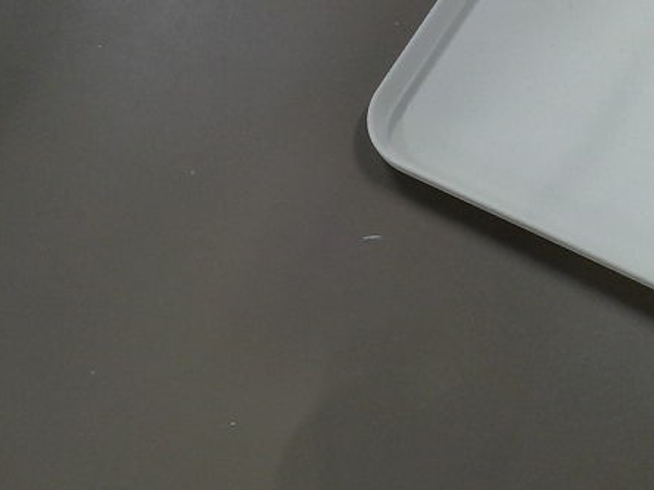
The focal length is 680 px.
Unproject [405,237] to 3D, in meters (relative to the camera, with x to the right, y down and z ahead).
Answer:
(0.040, -0.004, 0.343)

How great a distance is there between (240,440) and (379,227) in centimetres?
12.6

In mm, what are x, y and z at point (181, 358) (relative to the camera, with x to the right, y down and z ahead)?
(-73, 57, 342)

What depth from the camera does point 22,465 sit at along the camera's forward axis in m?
0.338

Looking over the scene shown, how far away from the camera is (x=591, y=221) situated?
32.5 centimetres

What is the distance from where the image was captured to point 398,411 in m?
0.311

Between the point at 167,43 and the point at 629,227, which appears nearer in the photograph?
the point at 629,227

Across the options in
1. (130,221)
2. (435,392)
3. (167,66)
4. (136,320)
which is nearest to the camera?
(435,392)

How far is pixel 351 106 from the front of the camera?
0.378 meters

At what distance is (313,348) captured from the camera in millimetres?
331

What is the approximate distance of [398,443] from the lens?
30.6cm

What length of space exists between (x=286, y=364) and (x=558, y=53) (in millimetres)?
216

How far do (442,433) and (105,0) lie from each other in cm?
34.3

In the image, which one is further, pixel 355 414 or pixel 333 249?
pixel 333 249

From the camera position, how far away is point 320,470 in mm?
308

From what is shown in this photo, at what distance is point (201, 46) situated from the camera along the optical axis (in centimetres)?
41.6

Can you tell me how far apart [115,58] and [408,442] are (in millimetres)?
292

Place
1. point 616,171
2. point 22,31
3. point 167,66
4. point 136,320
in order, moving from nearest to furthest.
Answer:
1. point 616,171
2. point 136,320
3. point 167,66
4. point 22,31

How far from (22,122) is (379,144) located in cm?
22.6

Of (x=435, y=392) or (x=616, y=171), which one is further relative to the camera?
(x=616, y=171)

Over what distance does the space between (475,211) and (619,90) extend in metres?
0.097

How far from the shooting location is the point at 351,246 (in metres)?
0.347

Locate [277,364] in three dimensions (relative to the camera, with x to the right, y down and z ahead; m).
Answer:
(-0.024, 0.058, 0.331)
